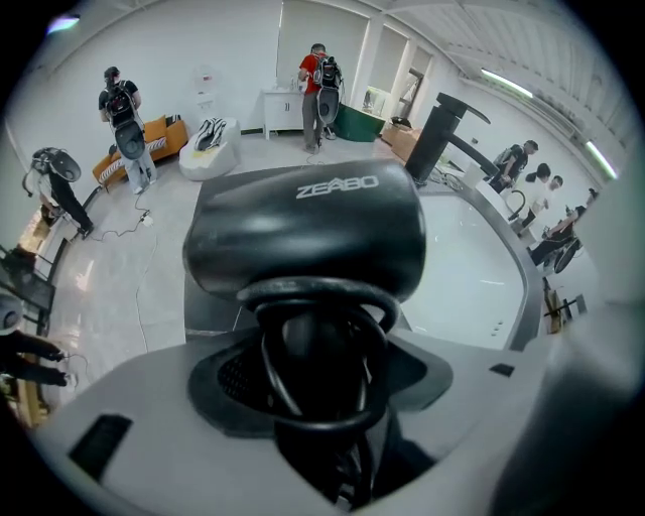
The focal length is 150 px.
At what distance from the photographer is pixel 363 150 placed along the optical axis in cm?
225.8

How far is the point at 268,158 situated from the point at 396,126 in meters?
2.53

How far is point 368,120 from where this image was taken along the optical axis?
6.986 ft

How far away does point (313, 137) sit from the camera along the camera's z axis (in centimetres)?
174.9

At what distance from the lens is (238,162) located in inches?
60.60

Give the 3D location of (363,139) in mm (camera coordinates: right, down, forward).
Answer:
(785, -2251, 2485)

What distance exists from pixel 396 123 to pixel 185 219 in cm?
369.0

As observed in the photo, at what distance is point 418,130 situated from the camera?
2.16m

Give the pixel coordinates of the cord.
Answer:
(301,301)

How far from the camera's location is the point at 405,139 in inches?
83.74

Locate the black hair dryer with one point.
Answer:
(308, 227)

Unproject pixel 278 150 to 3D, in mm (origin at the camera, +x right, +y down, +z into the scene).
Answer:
(-613, -1448, 1817)

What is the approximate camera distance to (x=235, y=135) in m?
1.31

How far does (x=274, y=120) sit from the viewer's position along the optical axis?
182.4 centimetres

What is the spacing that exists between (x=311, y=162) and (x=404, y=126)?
2247 millimetres
